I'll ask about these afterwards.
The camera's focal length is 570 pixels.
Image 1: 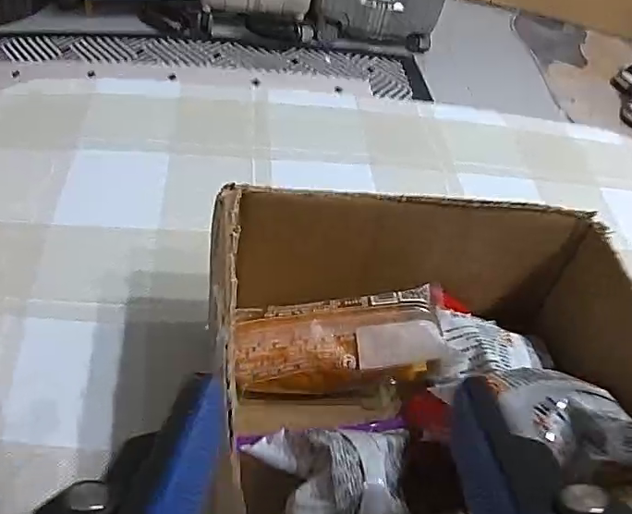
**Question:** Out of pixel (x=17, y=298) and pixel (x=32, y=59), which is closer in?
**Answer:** pixel (x=17, y=298)

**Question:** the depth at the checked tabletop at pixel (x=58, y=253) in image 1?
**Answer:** about 374 millimeters

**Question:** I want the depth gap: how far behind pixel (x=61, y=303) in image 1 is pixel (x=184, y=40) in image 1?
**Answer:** about 1327 millimeters

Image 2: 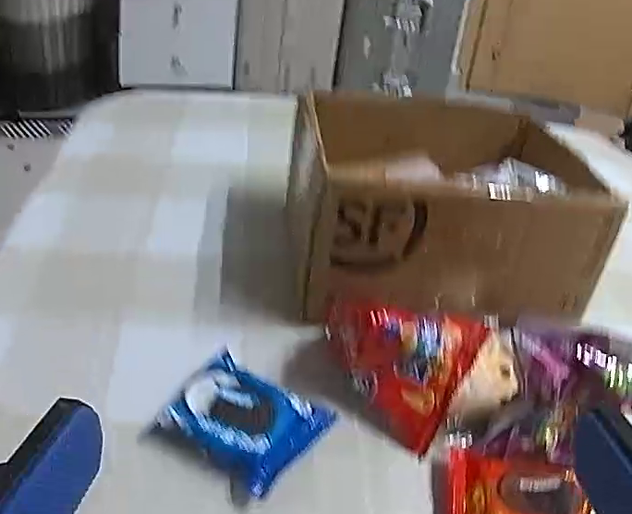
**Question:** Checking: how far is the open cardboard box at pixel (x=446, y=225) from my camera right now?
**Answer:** about 404 millimeters

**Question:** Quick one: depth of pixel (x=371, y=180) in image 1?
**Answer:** about 484 millimeters

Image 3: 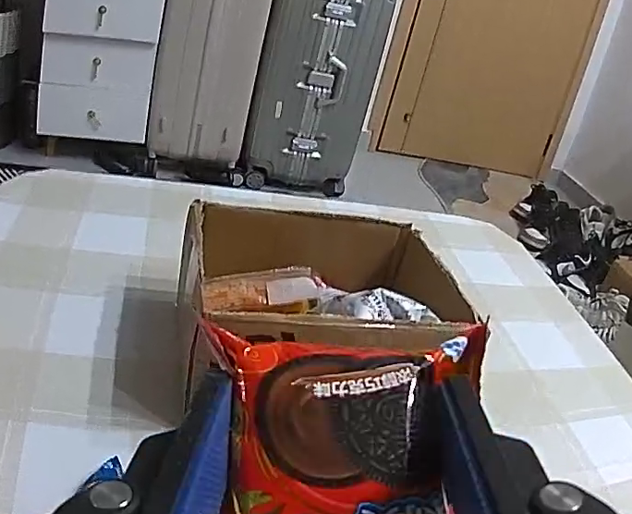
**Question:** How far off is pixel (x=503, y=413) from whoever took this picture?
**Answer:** about 552 millimeters

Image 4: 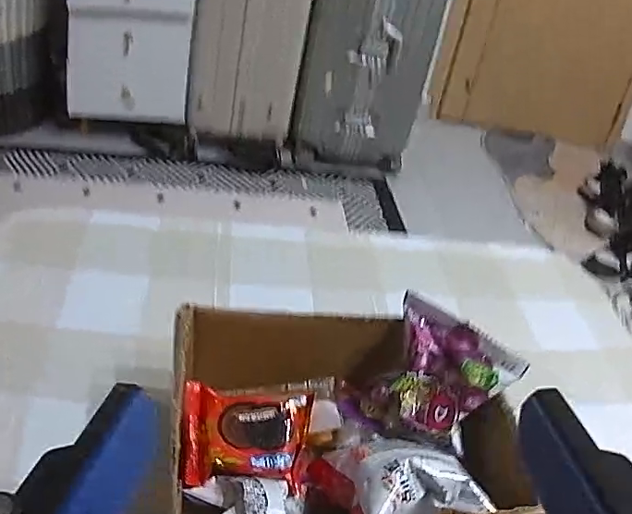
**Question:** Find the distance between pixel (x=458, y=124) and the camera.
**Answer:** about 2821 millimeters

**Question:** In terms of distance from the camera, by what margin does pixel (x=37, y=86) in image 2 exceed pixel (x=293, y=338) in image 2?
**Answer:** about 1455 millimeters

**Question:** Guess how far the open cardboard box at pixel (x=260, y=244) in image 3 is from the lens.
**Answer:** about 536 millimeters

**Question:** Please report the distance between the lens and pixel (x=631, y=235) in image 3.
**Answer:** about 2492 millimeters

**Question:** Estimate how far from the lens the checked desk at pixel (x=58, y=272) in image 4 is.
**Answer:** about 570 millimeters

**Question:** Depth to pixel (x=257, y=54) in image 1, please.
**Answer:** about 1680 millimeters

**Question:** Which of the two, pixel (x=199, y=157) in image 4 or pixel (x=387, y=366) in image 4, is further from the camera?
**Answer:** pixel (x=199, y=157) in image 4

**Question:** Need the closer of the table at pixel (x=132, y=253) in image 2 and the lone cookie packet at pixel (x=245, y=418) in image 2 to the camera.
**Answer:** the lone cookie packet

